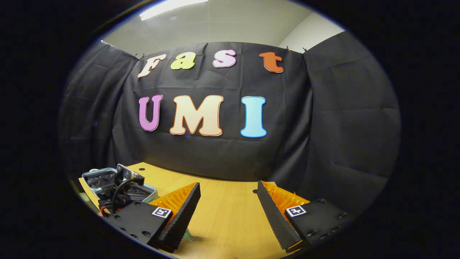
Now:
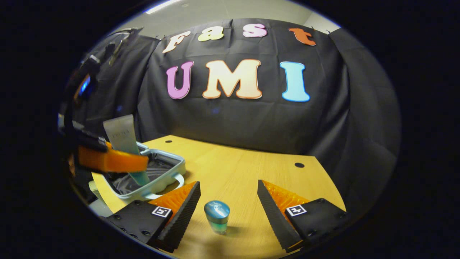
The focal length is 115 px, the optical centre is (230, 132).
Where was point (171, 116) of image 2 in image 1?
[142, 145]
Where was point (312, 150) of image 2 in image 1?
[271, 177]
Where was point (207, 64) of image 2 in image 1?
[174, 99]
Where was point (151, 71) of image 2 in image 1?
[126, 96]
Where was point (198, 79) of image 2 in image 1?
[166, 113]
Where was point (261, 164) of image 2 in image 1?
[221, 194]
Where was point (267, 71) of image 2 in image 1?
[229, 107]
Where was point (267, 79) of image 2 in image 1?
[229, 115]
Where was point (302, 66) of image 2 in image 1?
[263, 100]
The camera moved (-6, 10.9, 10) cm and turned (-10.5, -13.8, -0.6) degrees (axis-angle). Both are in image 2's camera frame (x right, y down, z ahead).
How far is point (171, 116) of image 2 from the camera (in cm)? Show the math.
In image 1: (142, 145)
Lens distortion: too large to triangulate
Depth by eye ≈ 81.6 cm
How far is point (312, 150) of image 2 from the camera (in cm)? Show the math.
In image 1: (271, 177)
Lens distortion: too large to triangulate
Depth by eye ≈ 62.4 cm
